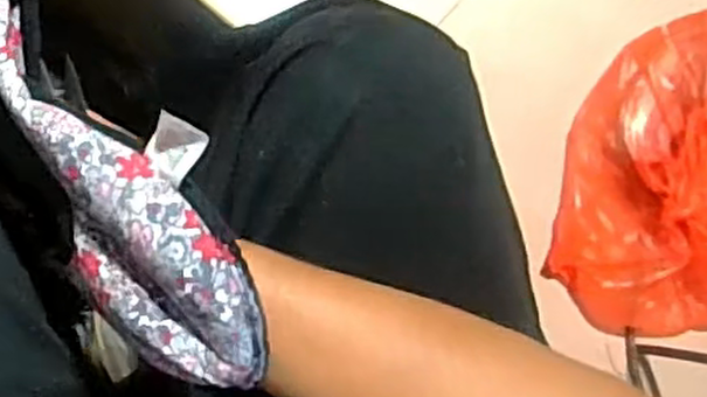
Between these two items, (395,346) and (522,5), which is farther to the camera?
(522,5)

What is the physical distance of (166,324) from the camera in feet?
1.147

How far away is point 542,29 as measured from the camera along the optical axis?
3.119 feet

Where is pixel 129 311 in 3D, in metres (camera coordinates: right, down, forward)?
(-0.090, 0.045, 0.351)

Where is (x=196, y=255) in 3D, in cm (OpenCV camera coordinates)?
(-5.8, 2.1, 32.5)

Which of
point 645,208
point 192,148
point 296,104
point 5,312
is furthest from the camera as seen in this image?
point 645,208

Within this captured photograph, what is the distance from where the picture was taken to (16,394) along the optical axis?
1.342ft

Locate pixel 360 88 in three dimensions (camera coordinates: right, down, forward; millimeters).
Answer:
(3, -56, 453)

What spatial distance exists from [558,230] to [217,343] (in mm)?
618

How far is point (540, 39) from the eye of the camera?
94.6 cm

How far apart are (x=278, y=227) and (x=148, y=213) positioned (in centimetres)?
14.9

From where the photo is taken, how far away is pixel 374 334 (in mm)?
423

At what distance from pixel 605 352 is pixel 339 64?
581mm

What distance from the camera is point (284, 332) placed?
1.390 feet

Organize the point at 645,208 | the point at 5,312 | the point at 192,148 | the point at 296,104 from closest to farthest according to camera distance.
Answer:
the point at 192,148 < the point at 5,312 < the point at 296,104 < the point at 645,208

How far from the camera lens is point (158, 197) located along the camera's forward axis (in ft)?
1.070

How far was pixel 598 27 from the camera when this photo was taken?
981mm

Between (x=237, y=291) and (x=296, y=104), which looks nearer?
(x=237, y=291)

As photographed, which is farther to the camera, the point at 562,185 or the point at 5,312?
the point at 562,185

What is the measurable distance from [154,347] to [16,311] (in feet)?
0.333

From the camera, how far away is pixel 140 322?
35.0 cm

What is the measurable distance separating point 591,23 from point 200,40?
0.495 m

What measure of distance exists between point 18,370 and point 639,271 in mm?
654
